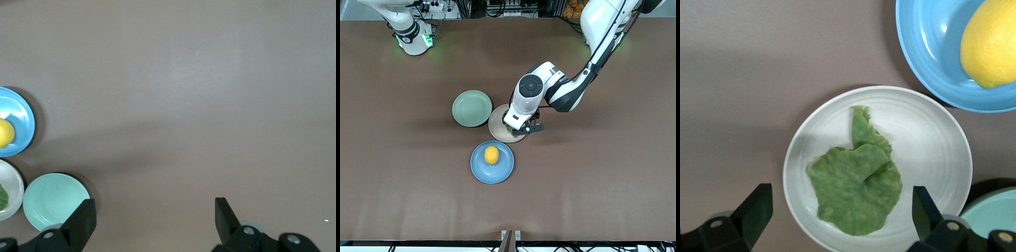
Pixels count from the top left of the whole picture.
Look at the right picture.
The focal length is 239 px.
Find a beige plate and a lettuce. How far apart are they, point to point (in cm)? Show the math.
Beige plate: pixel (932, 135), depth ~ 25.8 cm
Lettuce: pixel (856, 188), depth ~ 25.4 cm
Difference across the image ~ 10.0 cm
Depth difference = 25.8 - 25.4 = 0.4 cm
Total distance = sqrt(difference across the image**2 + depth difference**2) = sqrt(10.0**2 + 0.4**2) = 10.0 cm
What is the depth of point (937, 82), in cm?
24.1
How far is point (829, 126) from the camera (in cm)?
25.0
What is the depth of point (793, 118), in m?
0.257
